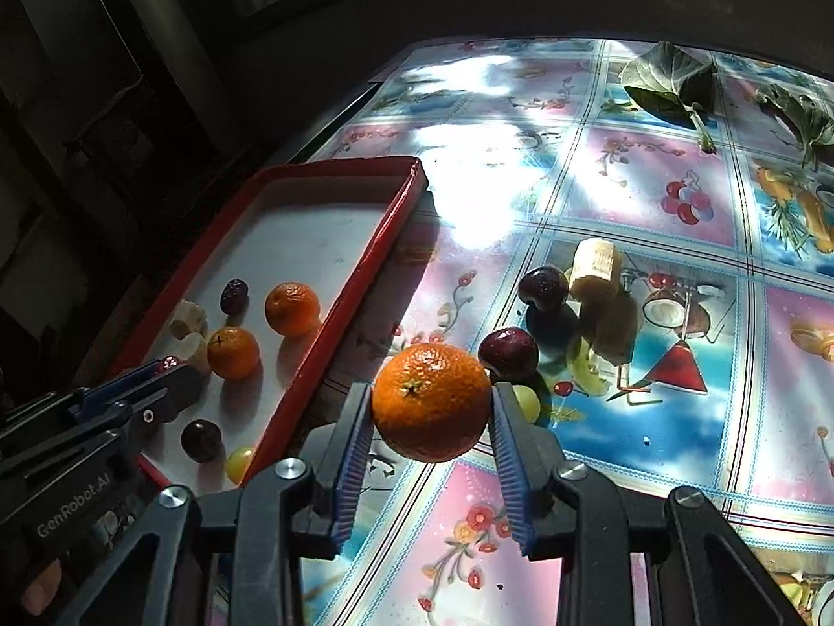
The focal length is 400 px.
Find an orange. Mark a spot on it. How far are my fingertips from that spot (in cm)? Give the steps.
Where the fingertips would meet: pixel (431, 405), depth ≈ 12.9 cm
Orange: pixel (431, 396), depth ≈ 10.7 cm
Forward = object depth - fingertip depth = 10.7 - 12.9 = -2.2 cm
Right of the fingertips ≈ 0.0 cm
Down from the fingertips ≈ -0.9 cm
Straight-line distance = √(forward² + right² + down²) = √((-2.2)² + 0.0² + (-0.9)²) = 2.4 cm
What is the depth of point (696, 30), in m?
0.786
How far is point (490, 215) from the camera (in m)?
0.280
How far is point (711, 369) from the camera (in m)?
0.164
